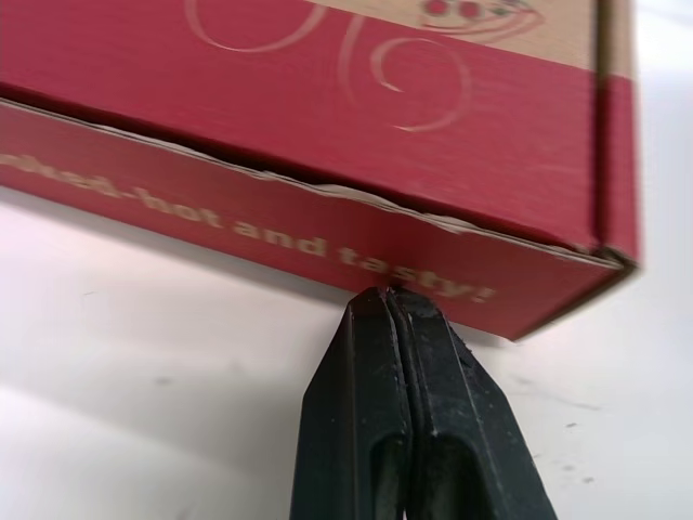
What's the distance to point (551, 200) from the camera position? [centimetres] 7.4
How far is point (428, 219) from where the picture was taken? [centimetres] 7.4
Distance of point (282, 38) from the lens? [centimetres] 9.0
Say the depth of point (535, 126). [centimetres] 8.2
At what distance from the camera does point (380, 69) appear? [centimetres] 8.7
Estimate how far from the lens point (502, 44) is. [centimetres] 9.2
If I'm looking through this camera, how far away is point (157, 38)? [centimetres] 8.7
